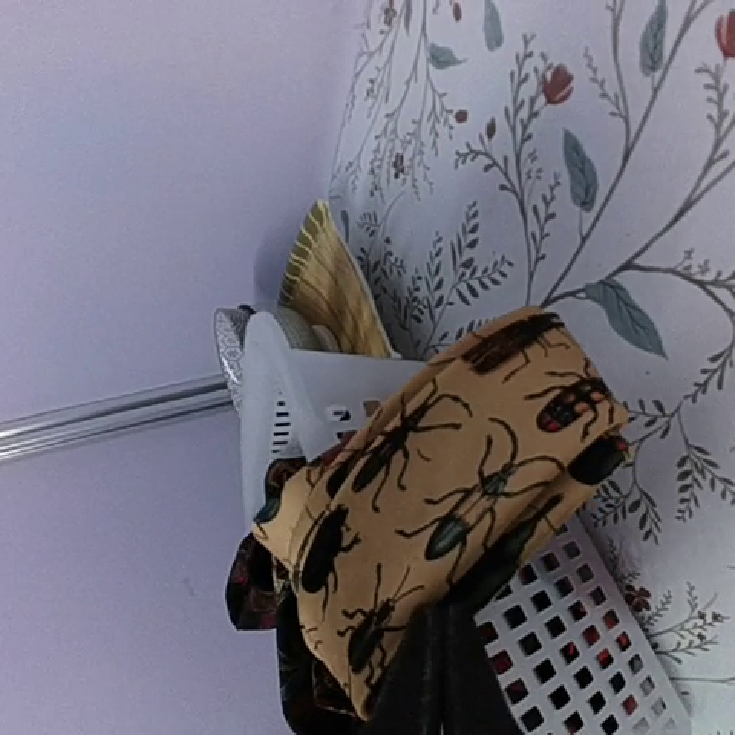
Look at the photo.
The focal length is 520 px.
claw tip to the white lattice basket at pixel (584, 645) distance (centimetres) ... 9
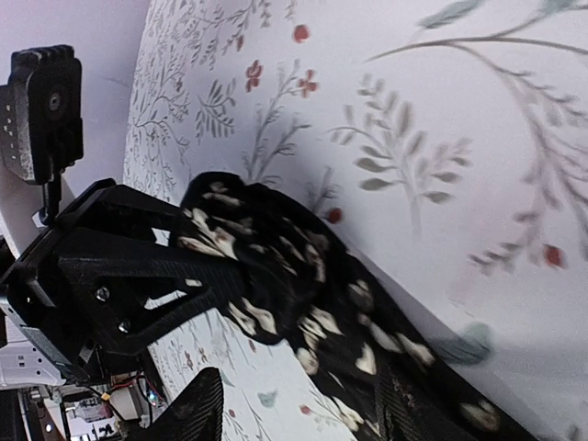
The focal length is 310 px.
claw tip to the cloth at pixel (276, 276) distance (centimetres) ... 4
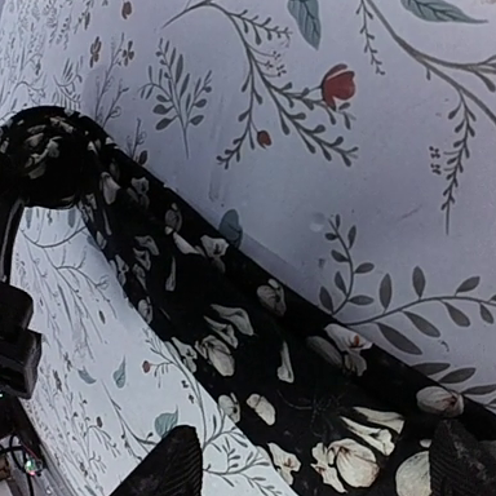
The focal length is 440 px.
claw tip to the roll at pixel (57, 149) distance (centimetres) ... 19
